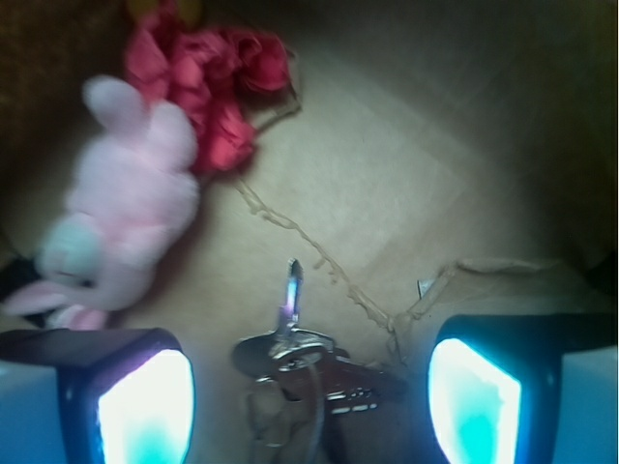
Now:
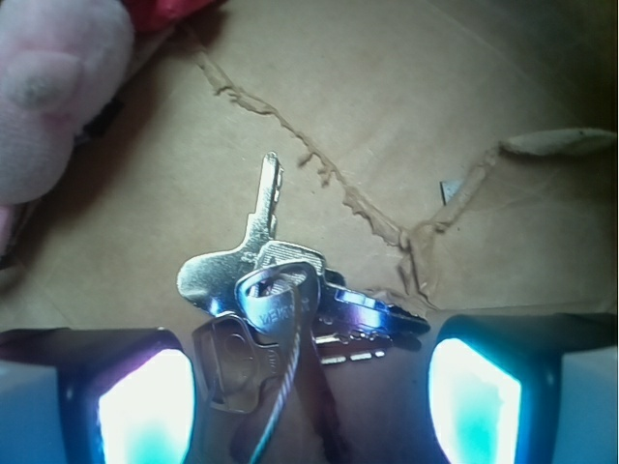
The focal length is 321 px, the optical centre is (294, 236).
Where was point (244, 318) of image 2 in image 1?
[278, 383]
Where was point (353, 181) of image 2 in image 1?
[354, 280]
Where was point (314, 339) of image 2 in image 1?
[327, 396]
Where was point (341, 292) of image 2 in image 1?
[346, 364]
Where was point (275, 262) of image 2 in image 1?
[299, 345]
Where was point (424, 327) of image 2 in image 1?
[405, 387]
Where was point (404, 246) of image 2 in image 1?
[390, 330]
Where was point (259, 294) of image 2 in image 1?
[289, 367]
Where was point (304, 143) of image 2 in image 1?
[318, 251]
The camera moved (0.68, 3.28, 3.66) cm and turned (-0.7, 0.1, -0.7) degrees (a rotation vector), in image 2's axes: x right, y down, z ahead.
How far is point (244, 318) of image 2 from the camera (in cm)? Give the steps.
Match in image 1: (278, 383)
Lens distortion: small
With the camera's turn undone = (278, 383) rotated by (0.7, -0.1, 0.7) degrees = (276, 378)
Shift in y = 378 - 318 = 60 px
Pixels from centre = 378 - 236 = 142 px
Depth = (focal length * move down - pixels from centre * move ahead) / shift = (321 * 3.28 - 142 * 3.66) / 60 = (1052.88 - 519.72) / 60 = 533.16 / 60 = 8.9 cm
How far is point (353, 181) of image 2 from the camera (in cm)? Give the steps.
Match in image 1: (354, 280)
Lens distortion: small
With the camera's turn undone = (354, 280) rotated by (0.7, -0.1, 0.7) degrees = (353, 277)
Shift in y = 277 - 181 = 96 px
Pixels from centre = 277 - 236 = 41 px
Depth = (focal length * move down - pixels from centre * move ahead) / shift = (321 * 3.28 - 41 * 3.66) / 96 = (1052.88 - 150.06) / 96 = 902.82 / 96 = 9.4 cm
